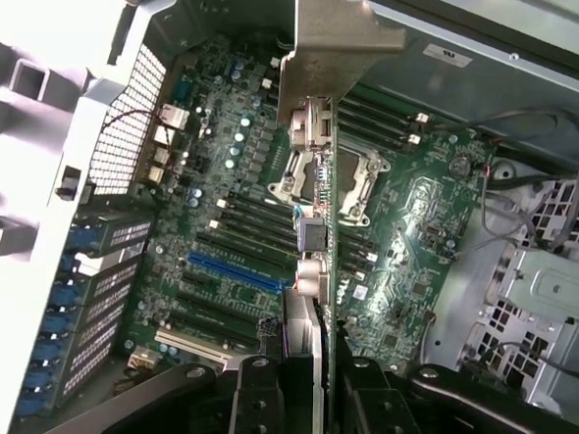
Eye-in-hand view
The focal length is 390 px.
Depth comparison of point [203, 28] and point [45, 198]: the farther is point [45, 198].
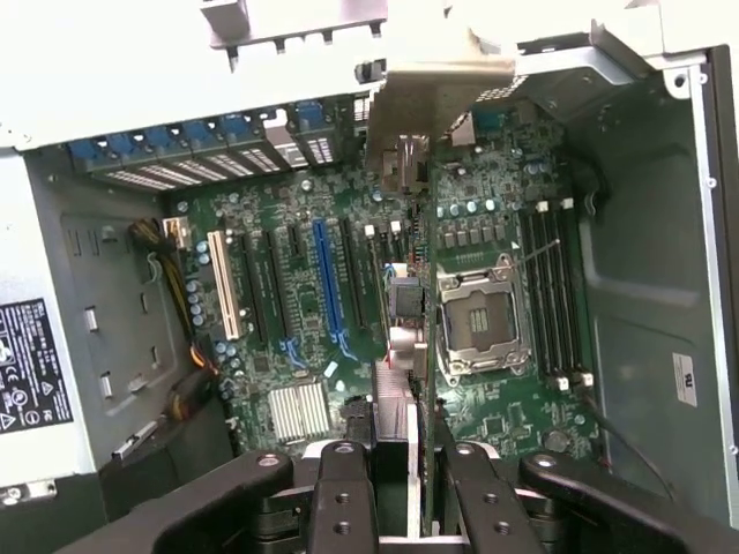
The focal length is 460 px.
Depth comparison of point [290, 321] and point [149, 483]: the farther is point [290, 321].
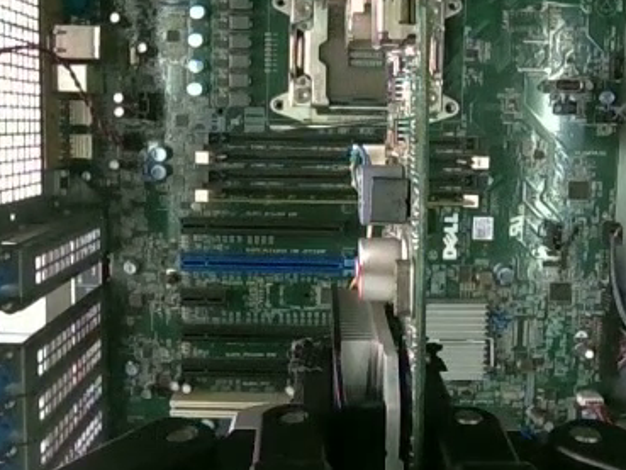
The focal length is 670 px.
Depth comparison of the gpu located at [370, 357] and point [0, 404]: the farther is point [0, 404].
